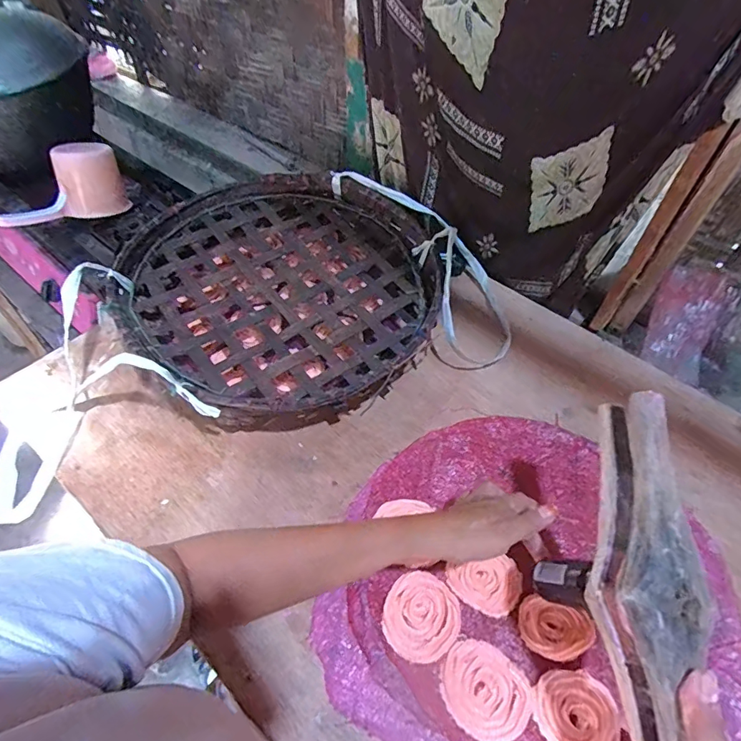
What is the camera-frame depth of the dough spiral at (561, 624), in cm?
45.0
